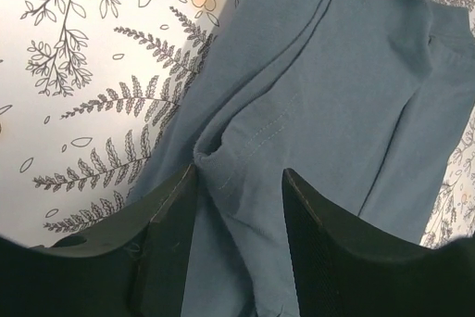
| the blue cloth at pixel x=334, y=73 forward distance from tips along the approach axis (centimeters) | 7.8 |
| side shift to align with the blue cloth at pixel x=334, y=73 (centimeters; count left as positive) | -5.6 |
